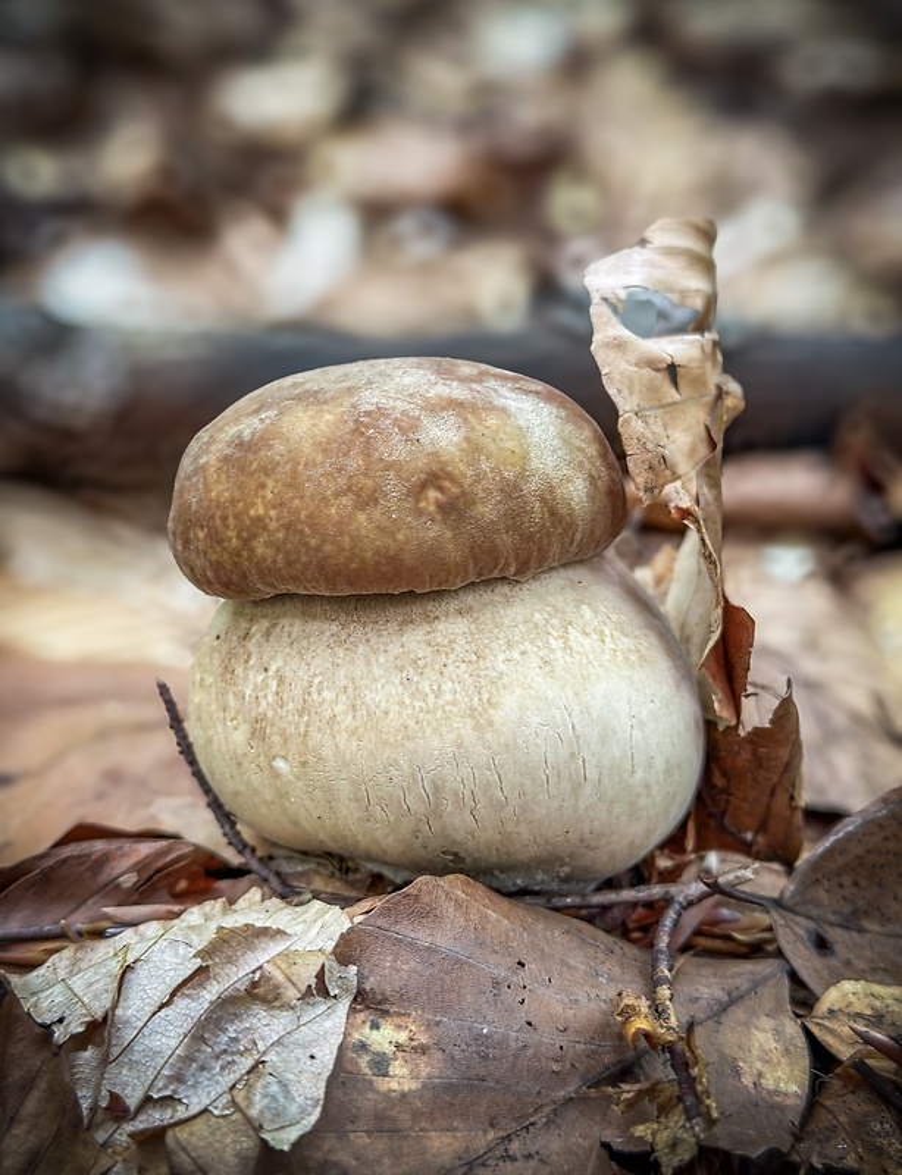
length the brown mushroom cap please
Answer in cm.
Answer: 5.9 cm
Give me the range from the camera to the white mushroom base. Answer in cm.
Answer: 16.3 cm
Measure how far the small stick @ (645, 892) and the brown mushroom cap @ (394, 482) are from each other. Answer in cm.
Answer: 6.9 cm
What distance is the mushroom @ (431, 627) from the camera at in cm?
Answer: 16.8 cm
